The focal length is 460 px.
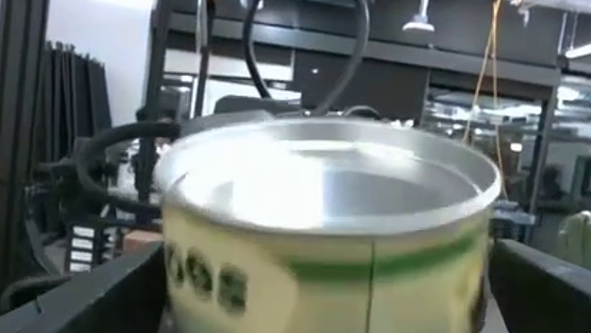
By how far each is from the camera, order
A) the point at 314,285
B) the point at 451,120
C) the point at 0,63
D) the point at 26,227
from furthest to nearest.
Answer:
the point at 451,120 → the point at 26,227 → the point at 0,63 → the point at 314,285

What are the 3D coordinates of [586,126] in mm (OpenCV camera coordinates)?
(2668, -365, 4292)

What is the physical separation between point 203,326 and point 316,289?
0.02 meters

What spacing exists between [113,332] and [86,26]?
12.201ft

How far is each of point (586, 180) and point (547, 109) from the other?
0.76m

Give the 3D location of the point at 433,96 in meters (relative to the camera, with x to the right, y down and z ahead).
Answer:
(1.215, -0.613, 4.168)

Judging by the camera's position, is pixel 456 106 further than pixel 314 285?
Yes

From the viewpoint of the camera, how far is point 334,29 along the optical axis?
414.1 centimetres

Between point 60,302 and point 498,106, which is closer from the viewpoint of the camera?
point 60,302

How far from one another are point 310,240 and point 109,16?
373.9cm

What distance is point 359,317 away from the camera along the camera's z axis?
0.07 m

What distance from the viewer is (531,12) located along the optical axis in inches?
167.04

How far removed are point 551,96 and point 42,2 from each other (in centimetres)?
465.3

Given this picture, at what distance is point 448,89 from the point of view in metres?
4.18

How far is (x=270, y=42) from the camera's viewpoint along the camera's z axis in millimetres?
4090

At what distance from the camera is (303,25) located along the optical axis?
4.11 metres

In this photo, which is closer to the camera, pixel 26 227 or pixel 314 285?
pixel 314 285

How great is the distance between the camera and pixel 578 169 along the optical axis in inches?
168.96

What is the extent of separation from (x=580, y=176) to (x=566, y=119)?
54.5 cm

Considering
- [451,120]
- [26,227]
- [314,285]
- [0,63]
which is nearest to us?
[314,285]

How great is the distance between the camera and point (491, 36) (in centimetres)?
418.8

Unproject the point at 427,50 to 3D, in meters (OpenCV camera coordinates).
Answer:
(1.158, -1.010, 4.159)

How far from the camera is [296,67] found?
4.14 metres
